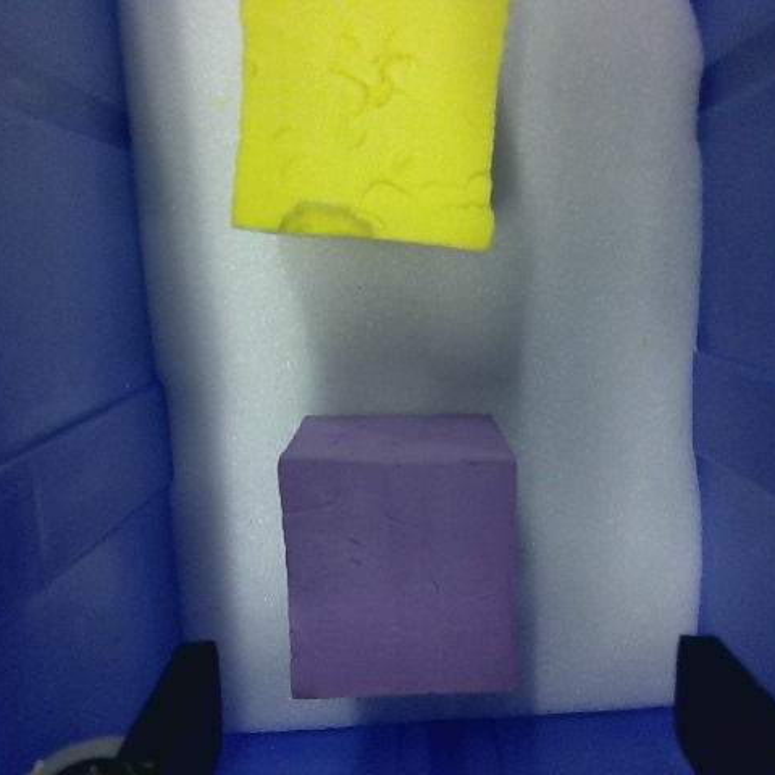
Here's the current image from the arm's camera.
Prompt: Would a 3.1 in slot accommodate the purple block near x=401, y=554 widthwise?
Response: Yes

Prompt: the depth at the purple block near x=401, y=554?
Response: The purple block near x=401, y=554 has a depth from the camera of 7.2 in.

